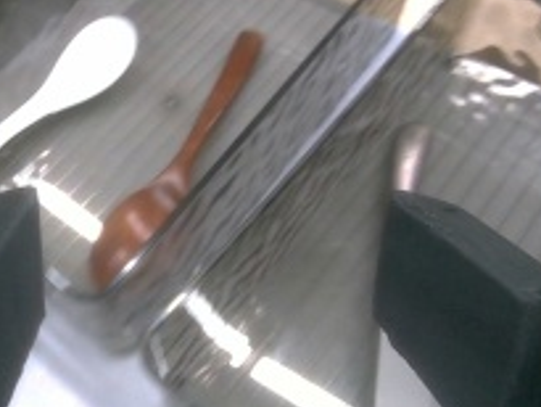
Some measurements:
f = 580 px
camera-to-silver knife at (397, 397) distance (millimeters):
230
pixel (109, 352) vs the white spoon at (48, 96) nearer:
pixel (109, 352)
the white spoon at (48, 96) to the silver knife at (397, 397) straight line (millimeters):
227
est. distance the brown wooden spoon at (180, 170) to pixel (109, 352) (millimeters):
95
the brown wooden spoon at (180, 170) observed depth (millimeters):
286
closer to viewer pixel (151, 260) vs pixel (360, 239):
pixel (151, 260)
measured depth of pixel (67, 80) (millimeters):
308
pixel (109, 244) camera range (millimeters):
252
